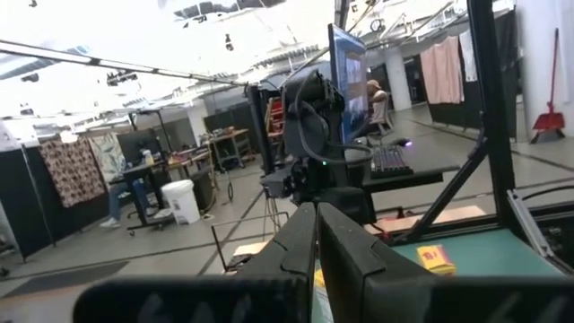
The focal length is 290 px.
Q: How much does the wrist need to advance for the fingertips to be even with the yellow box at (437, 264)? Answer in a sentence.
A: Projected onto the approach axis, the distance from the fingertips to the yellow box at (437, 264) comes to 27.2 cm.
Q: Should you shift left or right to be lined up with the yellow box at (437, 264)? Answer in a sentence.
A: The lateral correction needed for the yellow box at (437, 264) is to the right.
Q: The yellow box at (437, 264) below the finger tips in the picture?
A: Yes.
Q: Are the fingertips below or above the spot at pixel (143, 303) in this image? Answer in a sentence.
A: In the image, the fingertips are above the spot at pixel (143, 303).
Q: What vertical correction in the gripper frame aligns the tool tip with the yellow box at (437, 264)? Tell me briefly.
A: It's 24.3 cm down in the gripper's frame.
